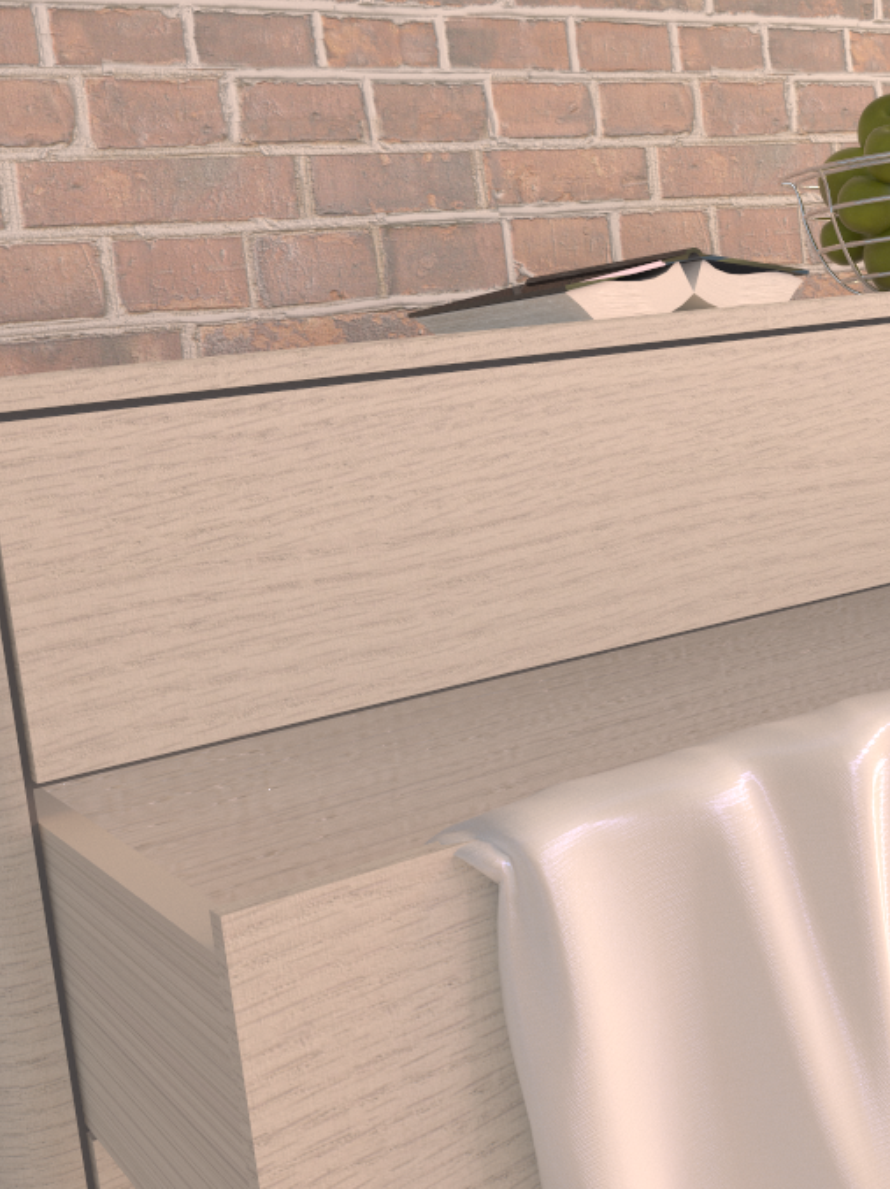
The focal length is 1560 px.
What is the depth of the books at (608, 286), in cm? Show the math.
Opposite edges: (409, 316), (806, 275)
Physical span ≈ 24.8 cm
Apparent span = √((806 − 409)² + (316 − 275)²) = 399 px
Distance from the camera = focal length × physical span / apparent span = 1560 × 24.8 / 399 = 97.0 cm
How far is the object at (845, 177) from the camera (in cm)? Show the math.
Opposite edges: (837, 150), (837, 202)
Physical span ≈ 4.0 cm
Apparent span = 202 − 150 = 52 px
Distance from the camera = focal length × physical span / apparent span = 1560 × 4.0 / 52 = 120.0 cm
